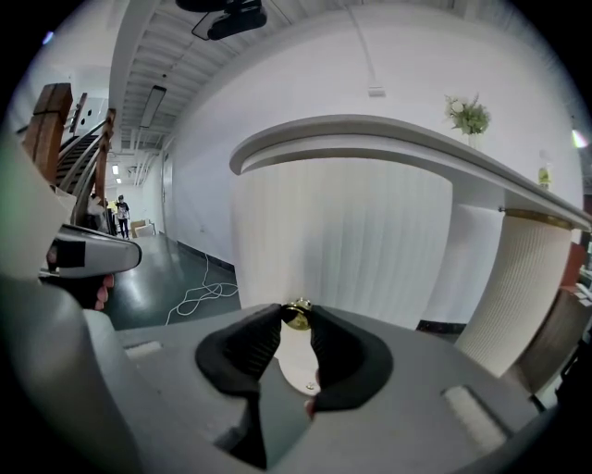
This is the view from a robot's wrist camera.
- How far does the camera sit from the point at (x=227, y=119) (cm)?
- Estimated at 100.9 cm.
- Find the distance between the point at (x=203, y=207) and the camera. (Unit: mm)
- Looks like 1398 mm.
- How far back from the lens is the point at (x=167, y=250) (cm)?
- Roughly 184.1 cm from the viewpoint.
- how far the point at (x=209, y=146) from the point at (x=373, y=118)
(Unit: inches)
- Around 67.2 in, point to point.
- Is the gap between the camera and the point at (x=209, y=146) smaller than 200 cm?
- yes
